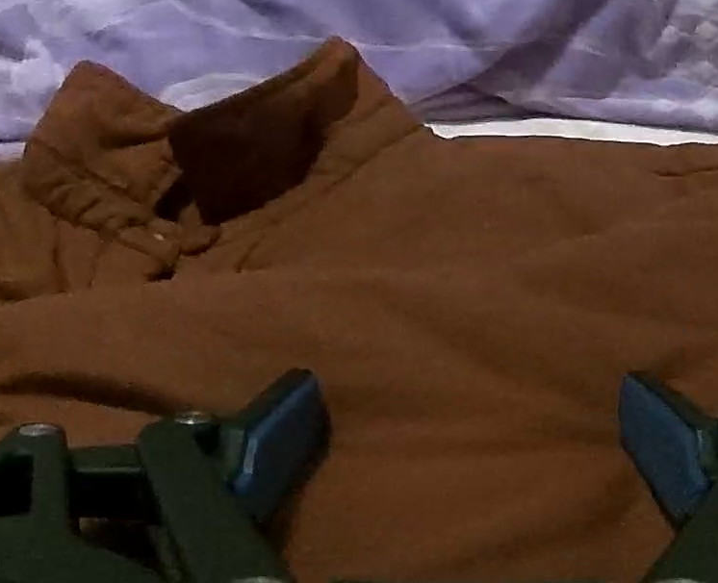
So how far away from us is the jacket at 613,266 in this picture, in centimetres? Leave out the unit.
17.2

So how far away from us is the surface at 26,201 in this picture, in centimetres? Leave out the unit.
25.7

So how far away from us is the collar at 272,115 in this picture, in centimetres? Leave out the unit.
26.0

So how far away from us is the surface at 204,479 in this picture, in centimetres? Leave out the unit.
8.5

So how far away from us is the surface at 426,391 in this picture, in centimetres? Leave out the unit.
14.3

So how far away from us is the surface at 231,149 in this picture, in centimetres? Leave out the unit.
25.6

